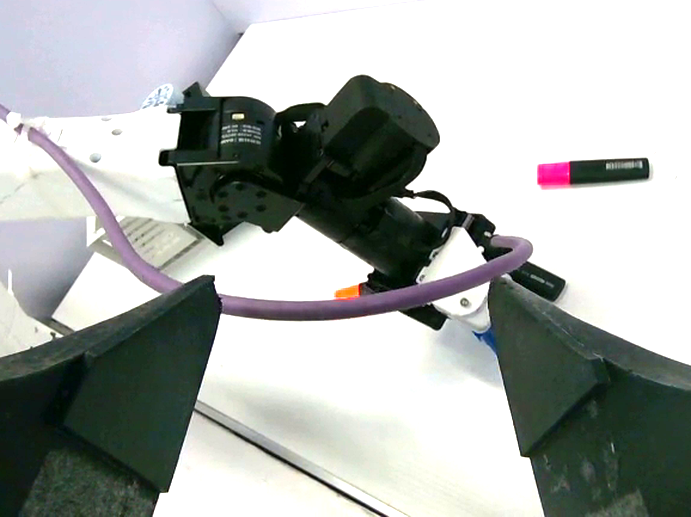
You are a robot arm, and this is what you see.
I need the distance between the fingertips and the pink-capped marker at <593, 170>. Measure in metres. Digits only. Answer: 0.403
